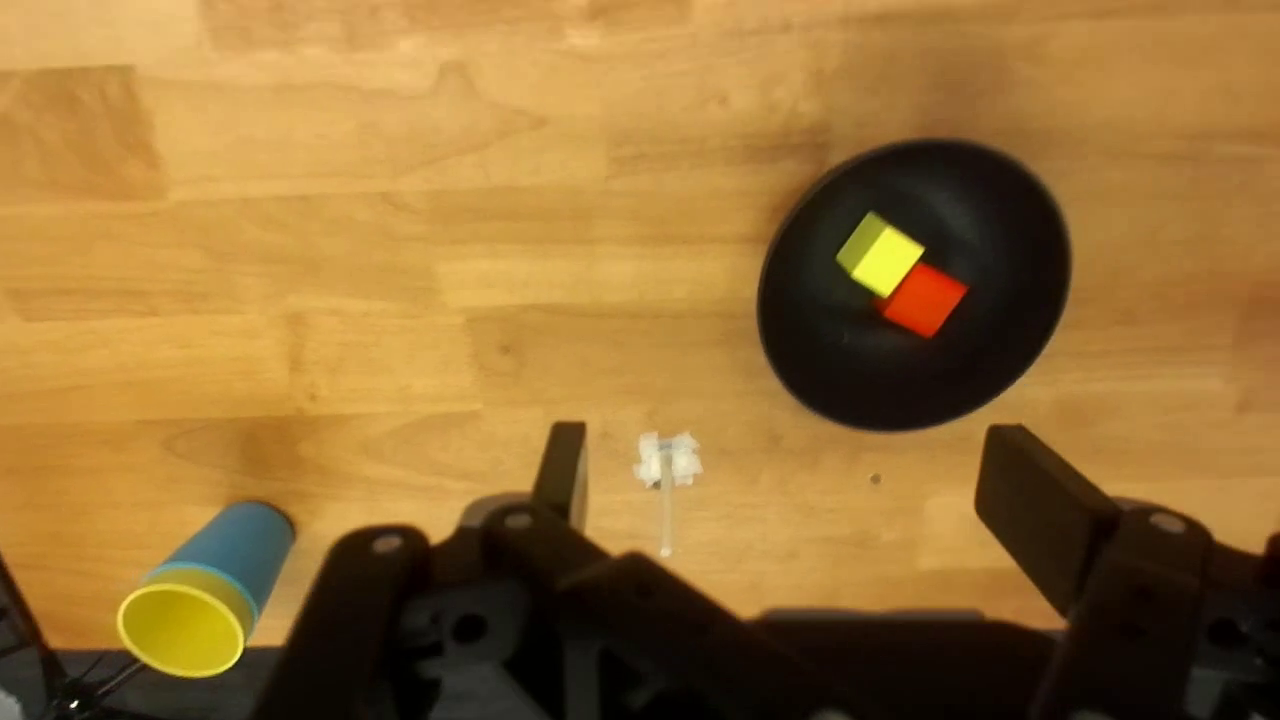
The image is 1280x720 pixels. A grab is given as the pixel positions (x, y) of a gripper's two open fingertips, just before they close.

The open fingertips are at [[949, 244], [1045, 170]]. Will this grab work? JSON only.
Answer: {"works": true}

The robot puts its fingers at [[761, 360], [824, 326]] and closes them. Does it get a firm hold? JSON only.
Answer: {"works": true}

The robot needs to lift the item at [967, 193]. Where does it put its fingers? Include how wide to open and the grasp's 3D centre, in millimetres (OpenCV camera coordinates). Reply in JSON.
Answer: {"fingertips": [[721, 324], [847, 321]], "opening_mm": 76, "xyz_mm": [86, -25, 445]}

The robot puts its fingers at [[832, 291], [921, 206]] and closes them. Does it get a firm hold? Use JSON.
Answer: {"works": true}

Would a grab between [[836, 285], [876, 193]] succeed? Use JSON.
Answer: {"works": true}

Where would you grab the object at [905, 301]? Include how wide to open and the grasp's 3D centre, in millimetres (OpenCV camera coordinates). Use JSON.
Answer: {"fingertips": [[859, 312], [929, 226]], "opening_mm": 67, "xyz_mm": [156, -58, 457]}

